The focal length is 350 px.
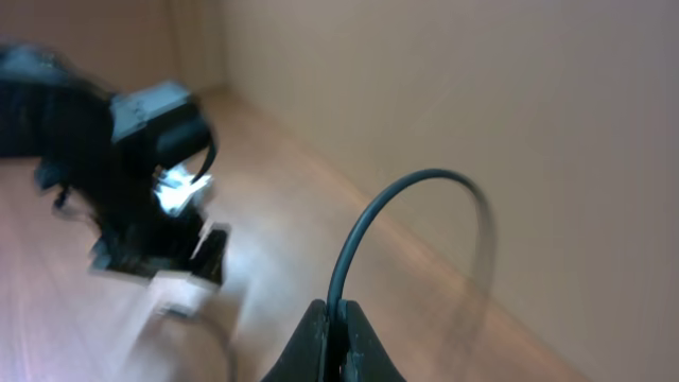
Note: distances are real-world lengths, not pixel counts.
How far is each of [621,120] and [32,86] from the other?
444mm

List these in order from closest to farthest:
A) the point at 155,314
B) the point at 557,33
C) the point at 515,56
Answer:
the point at 557,33 → the point at 515,56 → the point at 155,314

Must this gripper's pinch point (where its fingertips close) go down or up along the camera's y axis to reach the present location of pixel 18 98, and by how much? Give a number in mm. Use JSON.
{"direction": "up", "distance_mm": 90}

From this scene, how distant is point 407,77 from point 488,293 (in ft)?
1.114

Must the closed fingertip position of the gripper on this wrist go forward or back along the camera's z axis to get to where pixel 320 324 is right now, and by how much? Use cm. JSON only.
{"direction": "back", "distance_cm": 1.9}

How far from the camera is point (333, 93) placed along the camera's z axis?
59.6cm

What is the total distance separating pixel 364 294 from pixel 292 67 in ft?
1.412

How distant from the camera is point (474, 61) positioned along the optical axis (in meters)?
0.376

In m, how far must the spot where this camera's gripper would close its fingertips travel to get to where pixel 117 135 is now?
0.254

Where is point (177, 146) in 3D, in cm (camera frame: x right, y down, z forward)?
(-14.3, -3.9, 30.9)

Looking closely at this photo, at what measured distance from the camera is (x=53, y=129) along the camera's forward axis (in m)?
0.223

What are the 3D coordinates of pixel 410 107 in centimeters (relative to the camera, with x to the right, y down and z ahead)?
(10.3, -11.4, 48.0)

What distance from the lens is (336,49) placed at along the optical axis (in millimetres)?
538

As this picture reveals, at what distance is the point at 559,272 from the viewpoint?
1.347 ft

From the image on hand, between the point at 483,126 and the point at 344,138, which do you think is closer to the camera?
the point at 483,126

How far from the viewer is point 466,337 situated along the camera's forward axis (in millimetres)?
475

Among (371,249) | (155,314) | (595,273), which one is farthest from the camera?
(371,249)

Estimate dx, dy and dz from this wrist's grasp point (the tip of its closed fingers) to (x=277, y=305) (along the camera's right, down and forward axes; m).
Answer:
(-0.082, 0.126, 0.385)

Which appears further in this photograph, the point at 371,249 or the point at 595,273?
the point at 371,249

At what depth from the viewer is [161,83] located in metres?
0.782

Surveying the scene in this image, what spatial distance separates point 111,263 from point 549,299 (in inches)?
20.61

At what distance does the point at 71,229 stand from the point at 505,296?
0.664 meters

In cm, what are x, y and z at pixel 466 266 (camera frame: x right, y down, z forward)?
(20.1, 11.9, 53.2)

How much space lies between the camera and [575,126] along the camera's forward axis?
0.329 meters

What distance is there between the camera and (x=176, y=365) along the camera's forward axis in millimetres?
411

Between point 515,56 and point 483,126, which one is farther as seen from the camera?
point 483,126

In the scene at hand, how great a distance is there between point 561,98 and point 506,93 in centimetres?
5.4
